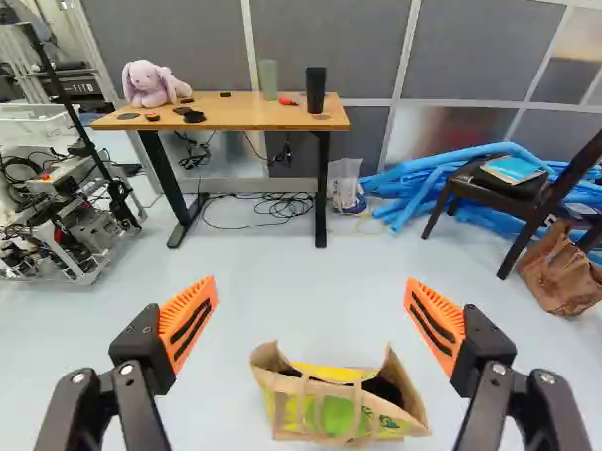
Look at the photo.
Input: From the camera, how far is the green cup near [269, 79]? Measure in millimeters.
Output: I'd estimate 1167 millimeters.
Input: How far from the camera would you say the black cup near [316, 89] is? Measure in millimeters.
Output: Approximately 975 millimeters.
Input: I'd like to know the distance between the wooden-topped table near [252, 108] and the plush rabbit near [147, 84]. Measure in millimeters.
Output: About 457 millimeters.
